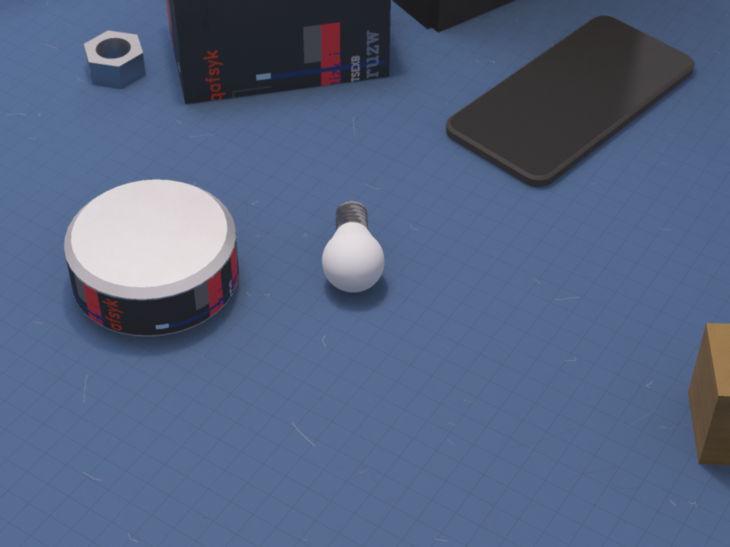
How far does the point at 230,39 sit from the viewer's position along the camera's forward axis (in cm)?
79.3

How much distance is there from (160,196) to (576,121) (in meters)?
0.245

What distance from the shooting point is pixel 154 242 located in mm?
688

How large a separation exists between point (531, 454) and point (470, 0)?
34.1 cm

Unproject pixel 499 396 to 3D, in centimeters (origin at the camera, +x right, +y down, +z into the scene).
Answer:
(6.4, 5.9, 66.6)

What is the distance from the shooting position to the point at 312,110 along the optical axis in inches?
32.13

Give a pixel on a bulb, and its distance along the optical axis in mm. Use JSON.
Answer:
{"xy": [353, 251], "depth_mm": 692}

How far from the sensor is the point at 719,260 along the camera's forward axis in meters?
0.731

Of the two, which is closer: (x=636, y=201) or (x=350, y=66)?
(x=636, y=201)

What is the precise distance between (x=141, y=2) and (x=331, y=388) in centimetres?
34.3

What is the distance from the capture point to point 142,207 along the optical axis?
70.6cm

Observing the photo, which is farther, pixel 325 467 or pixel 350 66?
pixel 350 66

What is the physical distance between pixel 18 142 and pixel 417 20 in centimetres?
25.9

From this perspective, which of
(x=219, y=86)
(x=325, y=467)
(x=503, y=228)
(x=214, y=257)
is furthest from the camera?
(x=219, y=86)

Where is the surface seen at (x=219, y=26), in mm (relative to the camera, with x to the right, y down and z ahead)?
(-82, -139, 785)

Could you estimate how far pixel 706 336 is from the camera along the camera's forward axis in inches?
24.91

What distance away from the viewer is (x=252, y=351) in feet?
2.248

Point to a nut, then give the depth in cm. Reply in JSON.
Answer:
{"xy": [115, 59], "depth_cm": 82.1}

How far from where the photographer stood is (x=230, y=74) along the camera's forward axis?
0.810 m
